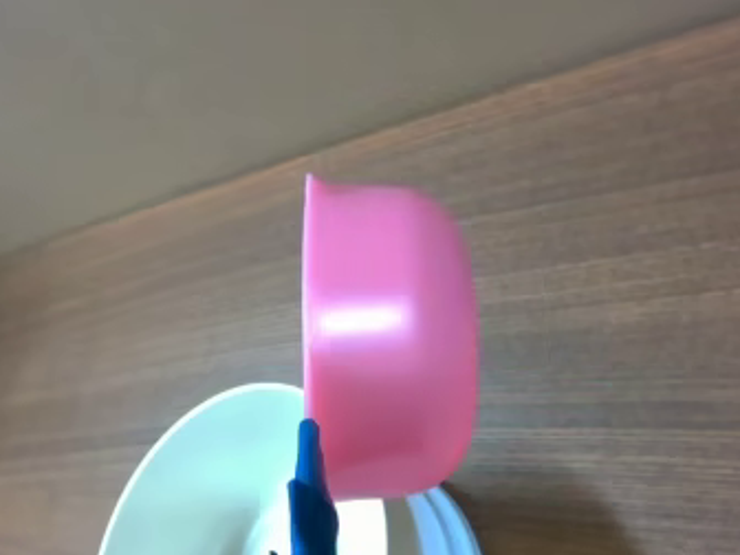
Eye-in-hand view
**Question:** Quick one: depth of the pink scoop? Report lengths in cm.
**Answer:** about 13.3 centimetres

**Question:** How much is the width of the pink scoop? Report lengths in cm.
**Answer:** about 3.4 centimetres

**Question:** Longest side of the pink scoop — how long? Report lengths in cm.
**Answer:** about 6.2 centimetres

